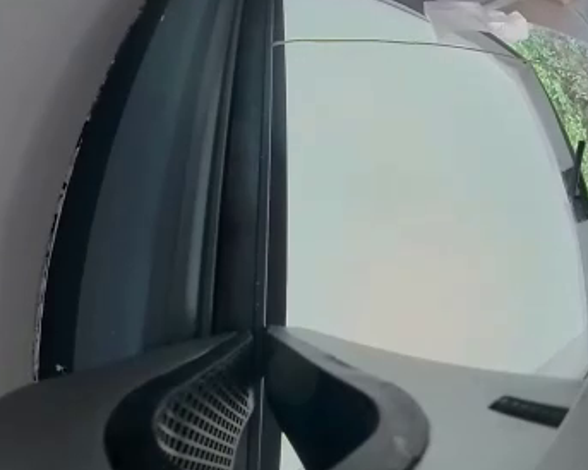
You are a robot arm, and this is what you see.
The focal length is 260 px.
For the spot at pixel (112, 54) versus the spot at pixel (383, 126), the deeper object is the spot at pixel (383, 126).
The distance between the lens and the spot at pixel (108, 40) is six inches.
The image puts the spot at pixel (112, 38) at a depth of six inches.
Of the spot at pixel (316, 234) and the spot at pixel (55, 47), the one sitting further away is the spot at pixel (316, 234).
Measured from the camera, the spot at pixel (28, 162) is four inches away.
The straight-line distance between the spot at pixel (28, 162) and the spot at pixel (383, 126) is fourteen inches.
